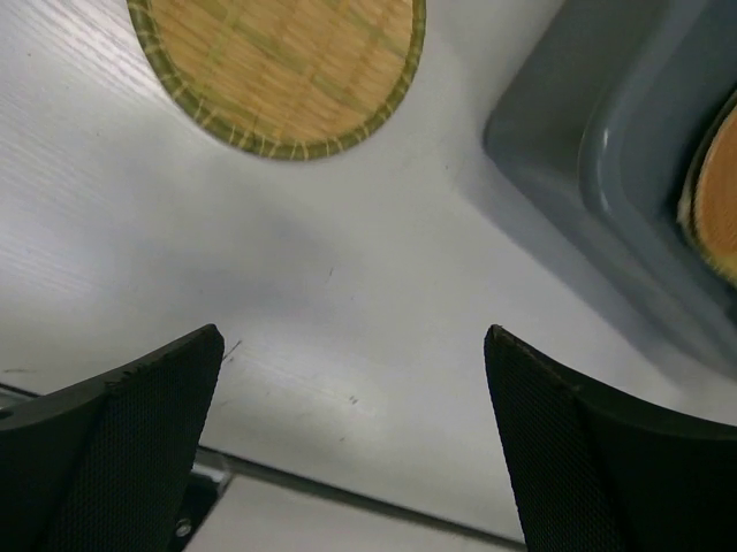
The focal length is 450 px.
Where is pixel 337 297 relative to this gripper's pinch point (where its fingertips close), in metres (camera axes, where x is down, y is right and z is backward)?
(-0.003, -0.018, -0.206)

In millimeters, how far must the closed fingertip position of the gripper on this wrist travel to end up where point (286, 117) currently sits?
187

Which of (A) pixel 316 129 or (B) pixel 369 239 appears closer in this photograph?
(A) pixel 316 129

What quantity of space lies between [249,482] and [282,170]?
254 mm

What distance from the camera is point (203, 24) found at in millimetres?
254

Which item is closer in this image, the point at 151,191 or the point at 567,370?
the point at 567,370

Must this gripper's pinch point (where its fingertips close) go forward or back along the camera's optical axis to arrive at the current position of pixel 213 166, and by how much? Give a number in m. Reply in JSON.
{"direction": "forward", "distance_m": 0.140}

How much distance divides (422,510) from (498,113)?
0.40m

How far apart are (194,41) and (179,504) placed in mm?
242

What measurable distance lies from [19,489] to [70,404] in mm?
21

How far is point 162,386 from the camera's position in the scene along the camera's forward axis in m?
0.11

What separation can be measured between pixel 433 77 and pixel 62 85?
0.772 feet

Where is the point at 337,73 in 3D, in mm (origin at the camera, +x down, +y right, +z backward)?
(-134, -20, -291)

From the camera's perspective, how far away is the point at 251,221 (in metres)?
0.31

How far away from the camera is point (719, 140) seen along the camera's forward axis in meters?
0.43

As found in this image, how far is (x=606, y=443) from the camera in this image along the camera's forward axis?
0.231 ft

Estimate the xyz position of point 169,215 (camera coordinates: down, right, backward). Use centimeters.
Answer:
(-4.1, -12.7, -28.9)

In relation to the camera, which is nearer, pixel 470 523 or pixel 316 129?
pixel 316 129

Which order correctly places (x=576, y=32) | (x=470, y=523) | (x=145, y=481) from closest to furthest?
(x=145, y=481) → (x=576, y=32) → (x=470, y=523)

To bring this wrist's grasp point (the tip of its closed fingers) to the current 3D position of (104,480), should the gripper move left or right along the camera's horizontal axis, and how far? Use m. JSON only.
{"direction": "left", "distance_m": 0.043}

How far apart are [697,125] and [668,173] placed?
0.177 ft

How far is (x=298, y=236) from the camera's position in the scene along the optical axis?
327 millimetres

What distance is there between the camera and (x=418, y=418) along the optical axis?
0.43 metres

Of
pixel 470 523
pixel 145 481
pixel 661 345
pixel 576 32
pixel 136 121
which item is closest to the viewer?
pixel 145 481

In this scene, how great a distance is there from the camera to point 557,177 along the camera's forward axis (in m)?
0.28

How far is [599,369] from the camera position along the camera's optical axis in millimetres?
522

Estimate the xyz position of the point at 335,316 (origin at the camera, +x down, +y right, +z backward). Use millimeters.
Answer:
(29, -26, -361)
